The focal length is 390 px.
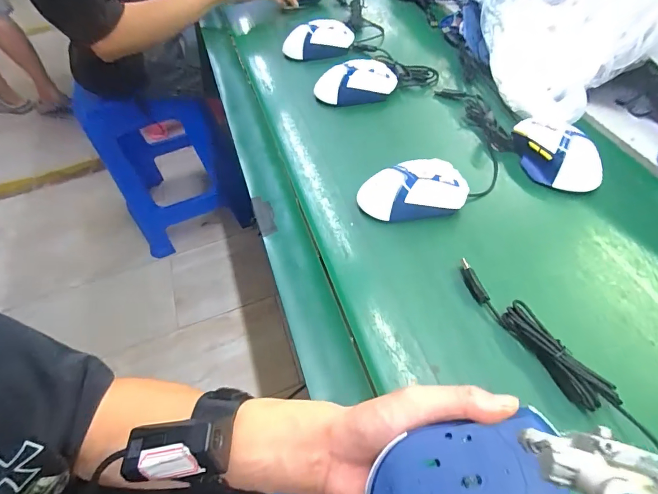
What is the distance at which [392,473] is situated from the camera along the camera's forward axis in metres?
0.228

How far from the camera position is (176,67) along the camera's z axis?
108.2cm

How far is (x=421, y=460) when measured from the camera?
9.02 inches

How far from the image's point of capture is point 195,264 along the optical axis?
4.898ft

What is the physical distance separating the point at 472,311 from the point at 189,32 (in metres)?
1.030

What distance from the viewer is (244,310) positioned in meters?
1.318

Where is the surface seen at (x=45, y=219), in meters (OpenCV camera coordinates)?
(-1.374, -0.138, 1.931)

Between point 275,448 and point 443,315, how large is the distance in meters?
0.199

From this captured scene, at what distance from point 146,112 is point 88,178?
1.151 metres

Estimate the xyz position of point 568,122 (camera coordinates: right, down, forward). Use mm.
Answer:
(326, -169, 507)

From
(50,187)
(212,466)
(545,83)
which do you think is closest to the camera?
(212,466)

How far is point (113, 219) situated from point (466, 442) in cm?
191.4

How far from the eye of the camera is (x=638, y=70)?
1.687 ft

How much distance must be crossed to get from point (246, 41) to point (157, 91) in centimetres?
38.5

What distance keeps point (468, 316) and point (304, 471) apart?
0.205 metres

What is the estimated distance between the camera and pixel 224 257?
57.87 inches

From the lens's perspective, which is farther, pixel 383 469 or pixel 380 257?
pixel 380 257

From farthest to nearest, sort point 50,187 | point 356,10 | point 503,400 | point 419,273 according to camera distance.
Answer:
point 50,187 → point 356,10 → point 419,273 → point 503,400

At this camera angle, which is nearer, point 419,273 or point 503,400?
point 503,400

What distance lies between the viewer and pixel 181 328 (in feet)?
4.417

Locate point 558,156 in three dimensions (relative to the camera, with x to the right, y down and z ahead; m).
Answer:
(0.272, -0.107, 0.444)

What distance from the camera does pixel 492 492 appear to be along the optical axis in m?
0.218

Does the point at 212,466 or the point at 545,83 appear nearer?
the point at 212,466
